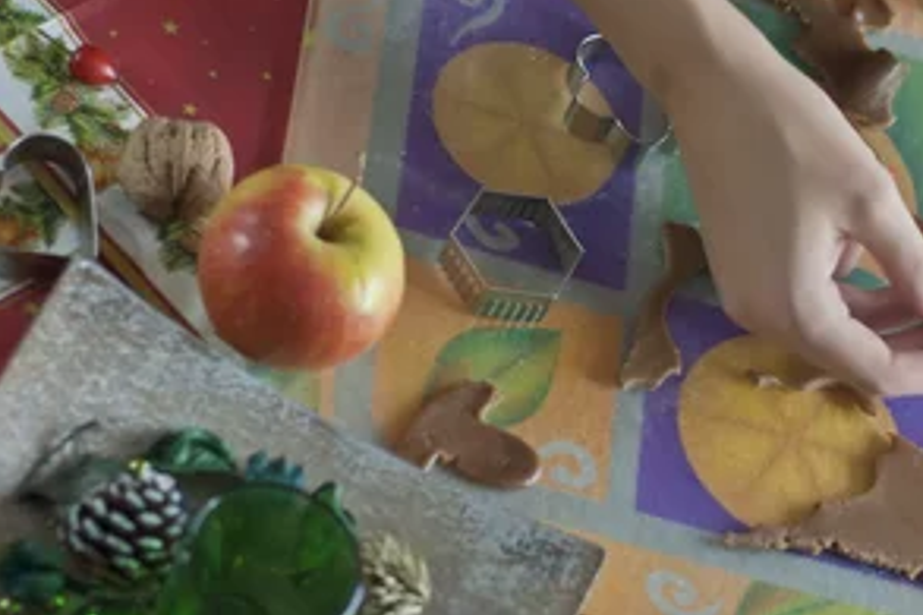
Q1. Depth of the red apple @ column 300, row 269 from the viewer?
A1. 30.7 inches

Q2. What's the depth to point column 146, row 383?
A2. 30.0 inches

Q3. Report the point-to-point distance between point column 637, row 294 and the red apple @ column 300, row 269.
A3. 5.4 inches

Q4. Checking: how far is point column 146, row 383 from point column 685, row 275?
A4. 7.9 inches

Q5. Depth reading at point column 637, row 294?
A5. 34.2 inches

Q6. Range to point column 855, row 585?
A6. 32.9 inches

